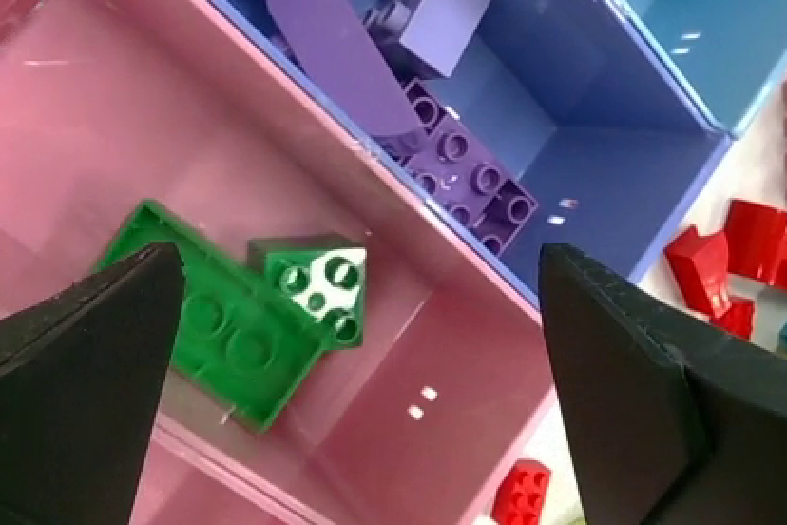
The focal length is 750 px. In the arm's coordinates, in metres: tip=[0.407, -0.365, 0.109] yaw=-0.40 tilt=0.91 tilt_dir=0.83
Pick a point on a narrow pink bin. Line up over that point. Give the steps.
Narrow pink bin: at (67, 86)
Where the gripper would land: (254, 217)
Gap right in the image: about -0.052 m
Gap up in the image: about 0.039 m
Image right, in the arm's axes = (cos(yaw), sin(yaw)) = (cos(-0.40), sin(-0.40)) = (0.921, -0.389)
Image up, in the arm's axes = (-sin(yaw), cos(yaw)) = (0.389, 0.921)
Move = gap right * image right + gap up * image up = -0.052 * (0.921, -0.389) + 0.039 * (0.389, 0.921) = (-0.033, 0.056) m
New position = tip + move = (0.407, -0.365) + (-0.033, 0.056) = (0.374, -0.309) m
Distance to move = sqrt((-0.033)^2 + 0.056^2) = 0.065 m
Already lined up (within 0.02 m)? 0.065 >= 0.02, so no
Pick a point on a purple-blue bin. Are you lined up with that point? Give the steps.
Purple-blue bin: at (561, 90)
Where the gripper would land: (254, 217)
Gap right in the image: about 0.099 m
Gap up in the image: about 0.040 m
Image right, in the arm's axes = (cos(yaw), sin(yaw)) = (cos(-0.40), sin(-0.40)) = (0.921, -0.389)
Image up, in the arm's axes = (-sin(yaw), cos(yaw)) = (0.389, 0.921)
Move = gap right * image right + gap up * image up = 0.099 * (0.921, -0.389) + 0.040 * (0.389, 0.921) = (0.107, -0.002) m
New position = tip + move = (0.407, -0.365) + (0.107, -0.002) = (0.514, -0.367) m
Distance to move = sqrt(0.107^2 + (-0.002)^2) = 0.107 m
Lined up (within 0.02 m)? 0.107 >= 0.02, so no
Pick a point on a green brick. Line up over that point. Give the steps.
Green brick: at (249, 347)
Where the gripper would land: (254, 217)
Gap right in the image: about -0.008 m
Gap up in the image: about -0.034 m
Image right, in the arm's axes = (cos(yaw), sin(yaw)) = (cos(-0.40), sin(-0.40)) = (0.921, -0.389)
Image up, in the arm's axes = (-sin(yaw), cos(yaw)) = (0.389, 0.921)
Move = gap right * image right + gap up * image up = -0.008 * (0.921, -0.389) + (-0.034) * (0.389, 0.921) = (-0.021, -0.028) m
New position = tip + move = (0.407, -0.365) + (-0.021, -0.028) = (0.386, -0.393) m
Distance to move = sqrt((-0.021)^2 + (-0.028)^2) = 0.035 m
Already lined up (within 0.02 m)? 0.035 >= 0.02, so no
